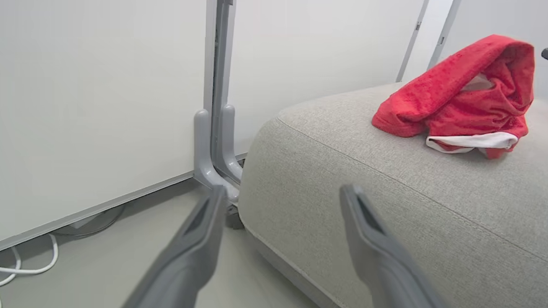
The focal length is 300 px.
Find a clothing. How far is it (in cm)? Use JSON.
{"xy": [465, 93], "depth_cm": 39.3}
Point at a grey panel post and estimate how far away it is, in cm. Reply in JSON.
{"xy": [218, 82], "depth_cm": 71.8}
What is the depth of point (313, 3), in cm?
82.2
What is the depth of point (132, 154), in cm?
62.7
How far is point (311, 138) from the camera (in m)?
0.460
